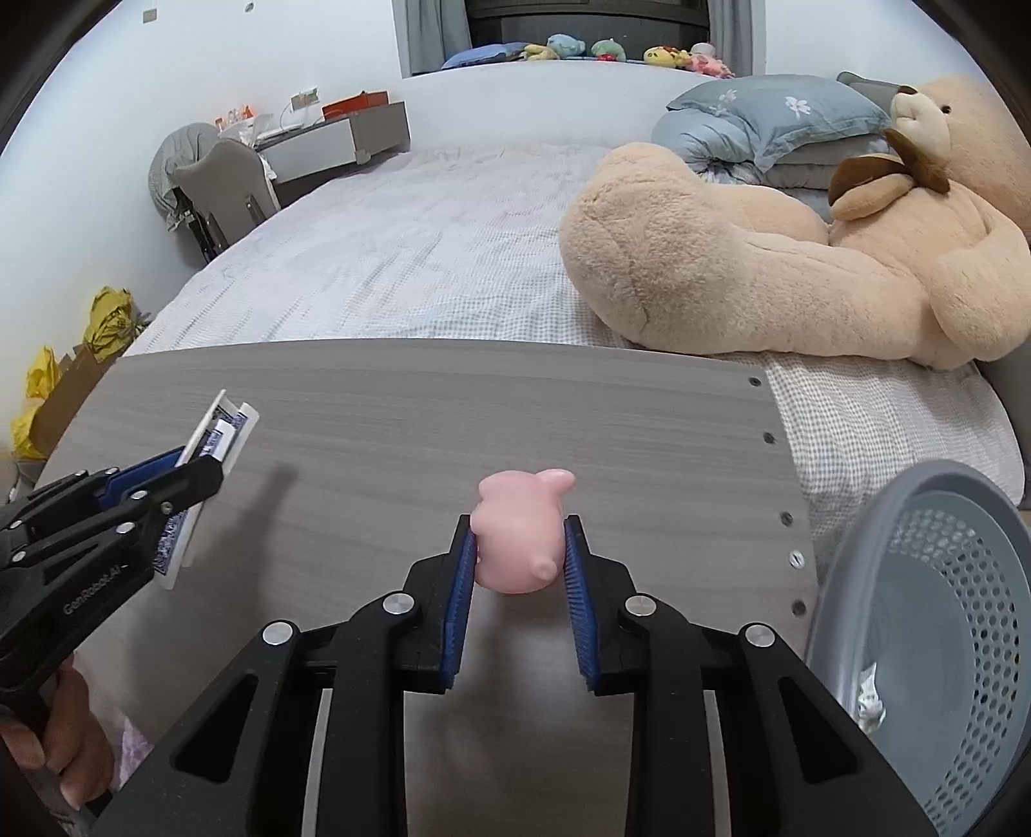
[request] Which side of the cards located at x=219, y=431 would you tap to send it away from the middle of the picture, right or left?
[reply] right
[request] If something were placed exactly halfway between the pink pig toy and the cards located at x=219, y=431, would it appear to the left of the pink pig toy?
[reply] yes
